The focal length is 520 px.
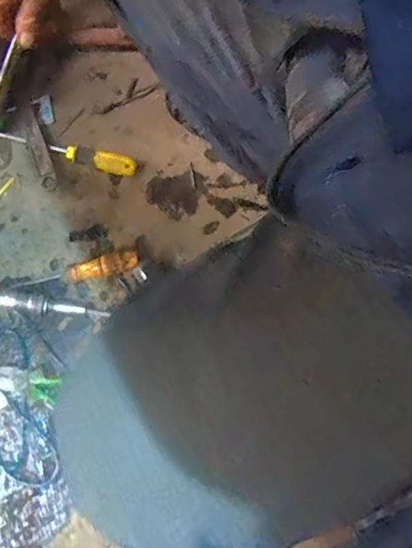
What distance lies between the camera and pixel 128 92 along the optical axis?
0.82 metres

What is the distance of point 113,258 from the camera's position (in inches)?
28.53

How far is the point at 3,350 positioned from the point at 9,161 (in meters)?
0.29

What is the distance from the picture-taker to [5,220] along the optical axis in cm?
75.4

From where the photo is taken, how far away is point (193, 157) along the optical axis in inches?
31.46

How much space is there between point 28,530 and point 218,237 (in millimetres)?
437

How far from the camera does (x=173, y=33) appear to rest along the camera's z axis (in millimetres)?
451

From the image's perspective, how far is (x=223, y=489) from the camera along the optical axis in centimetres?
31.5

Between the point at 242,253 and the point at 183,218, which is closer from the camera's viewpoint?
the point at 242,253

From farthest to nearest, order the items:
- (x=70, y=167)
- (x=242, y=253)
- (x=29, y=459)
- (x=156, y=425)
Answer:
(x=70, y=167) > (x=29, y=459) > (x=242, y=253) > (x=156, y=425)

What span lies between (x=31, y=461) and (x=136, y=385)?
417 mm

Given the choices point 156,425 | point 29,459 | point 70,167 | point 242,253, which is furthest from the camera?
point 70,167

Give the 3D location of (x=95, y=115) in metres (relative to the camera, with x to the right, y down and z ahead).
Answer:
(-0.183, -0.261, 0.804)

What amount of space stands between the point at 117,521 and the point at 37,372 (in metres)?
0.41

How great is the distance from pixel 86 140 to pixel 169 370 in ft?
1.78

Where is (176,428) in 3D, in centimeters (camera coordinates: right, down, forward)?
(-2.0, 8.7, 33.1)

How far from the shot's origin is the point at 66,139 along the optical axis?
0.79 m

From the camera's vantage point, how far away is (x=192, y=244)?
2.529 feet

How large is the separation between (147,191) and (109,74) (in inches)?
8.81

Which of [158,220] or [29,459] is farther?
[158,220]

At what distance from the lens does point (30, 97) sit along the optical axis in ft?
2.59

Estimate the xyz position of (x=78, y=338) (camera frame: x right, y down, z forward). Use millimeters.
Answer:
(-176, 83, 717)

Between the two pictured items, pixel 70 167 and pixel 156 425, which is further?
pixel 70 167
